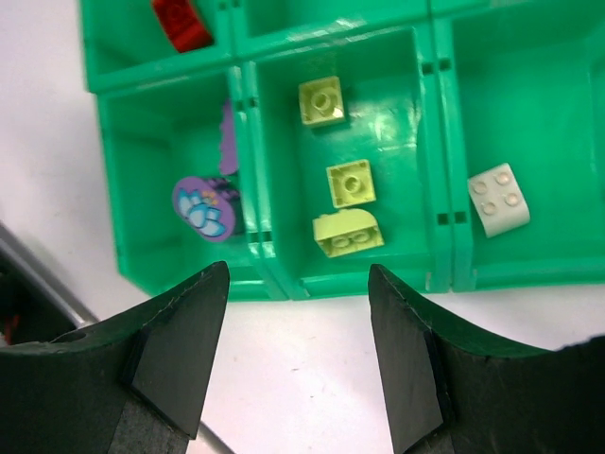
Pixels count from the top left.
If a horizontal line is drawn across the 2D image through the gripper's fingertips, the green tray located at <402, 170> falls above it.
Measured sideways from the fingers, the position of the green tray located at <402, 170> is 7.8 centimetres to the right.
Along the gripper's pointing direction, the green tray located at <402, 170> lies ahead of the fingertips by 14.3 centimetres.
